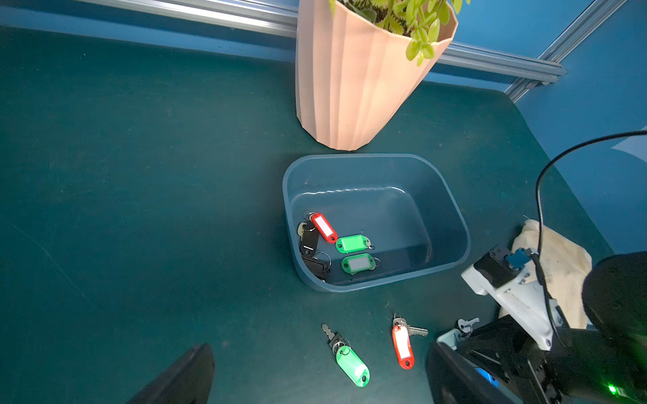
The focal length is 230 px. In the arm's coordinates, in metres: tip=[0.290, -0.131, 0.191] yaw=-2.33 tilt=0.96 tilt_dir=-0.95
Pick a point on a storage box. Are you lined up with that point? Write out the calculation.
Storage box: pixel (455, 216)
Spot straight below the gripper: (278, 337)
Offset right in the picture ≈ 0.231 m
Offset up in the picture ≈ 0.139 m
Picture right, in the arm's axes = (cos(yaw), sin(yaw)) = (cos(-2.33), sin(-2.33)) = (-0.688, -0.725)
Picture up, in the arm's axes = (-sin(yaw), cos(yaw)) = (0.725, -0.688)
Move = offset right × picture right + offset up × picture up = 0.231 × (-0.688, -0.725) + 0.139 × (0.725, -0.688) = (-0.058, -0.263) m
New position = tip + move = (0.290, -0.131) + (-0.058, -0.263) = (0.232, -0.394) m
Distance to move = √((-0.058)² + (-0.263)²) = 0.269 m
Lined up (within 0.02 m)? 0.269 ≥ 0.02, so no
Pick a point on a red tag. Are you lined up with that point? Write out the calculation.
Red tag: pixel (324, 227)
Spot straight below the gripper: (278, 337)
Offset right in the picture ≈ 0.049 m
Offset up in the picture ≈ 0.121 m
Picture right, in the arm's axes = (cos(yaw), sin(yaw)) = (cos(-2.33), sin(-2.33)) = (-0.688, -0.725)
Picture up, in the arm's axes = (-sin(yaw), cos(yaw)) = (0.725, -0.688)
Move = offset right × picture right + offset up × picture up = 0.049 × (-0.688, -0.725) + 0.121 × (0.725, -0.688) = (0.054, -0.119) m
New position = tip + move = (0.290, -0.131) + (0.054, -0.119) = (0.344, -0.250) m
Distance to move = √(0.054² + (-0.119)²) = 0.131 m
Lined up (within 0.02 m)? 0.131 ≥ 0.02, so no
